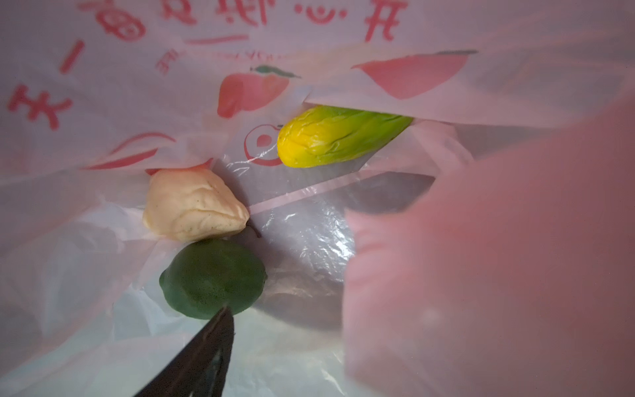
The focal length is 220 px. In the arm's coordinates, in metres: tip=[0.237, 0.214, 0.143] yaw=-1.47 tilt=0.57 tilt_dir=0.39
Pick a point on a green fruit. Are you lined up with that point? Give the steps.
Green fruit: at (215, 275)
Going straight down, the gripper lands at: (334, 258)
Error right in the image ≈ -0.093 m
Error up in the image ≈ -0.006 m
Image right, in the arm's axes = (cos(yaw), sin(yaw)) = (cos(-1.47), sin(-1.47)) = (0.101, -0.995)
Image up, in the arm's axes = (-sin(yaw), cos(yaw)) = (0.995, 0.101)
Move = error right × image right + error up × image up = -0.093 × (0.101, -0.995) + (-0.006) × (0.995, 0.101) = (-0.015, 0.092) m
New position = tip + move = (0.237, 0.214) + (-0.015, 0.092) = (0.222, 0.306) m
Length of the move = √((-0.015)² + 0.092²) = 0.093 m
Lined up (within 0.02 m)? 0.093 ≥ 0.02, so no
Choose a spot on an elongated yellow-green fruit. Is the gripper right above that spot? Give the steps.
Elongated yellow-green fruit: at (329, 135)
Going straight down, the gripper lands at: (334, 258)
Error right in the image ≈ 0.000 m
Error up in the image ≈ 0.100 m
Image right, in the arm's axes = (cos(yaw), sin(yaw)) = (cos(-1.47), sin(-1.47)) = (0.101, -0.995)
Image up, in the arm's axes = (-sin(yaw), cos(yaw)) = (0.995, 0.101)
Move = error right × image right + error up × image up = 0.000 × (0.101, -0.995) + 0.100 × (0.995, 0.101) = (0.100, 0.010) m
New position = tip + move = (0.237, 0.214) + (0.100, 0.010) = (0.337, 0.224) m
Length of the move = √(0.100² + 0.010²) = 0.100 m
Lined up (within 0.02 m)? 0.100 ≥ 0.02, so no
